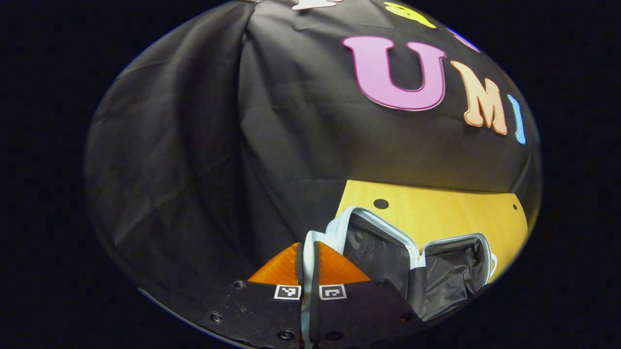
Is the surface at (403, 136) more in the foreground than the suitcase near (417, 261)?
no
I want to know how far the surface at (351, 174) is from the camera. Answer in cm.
59.4 cm
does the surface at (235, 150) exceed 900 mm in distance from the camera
no
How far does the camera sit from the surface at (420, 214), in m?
0.405 m
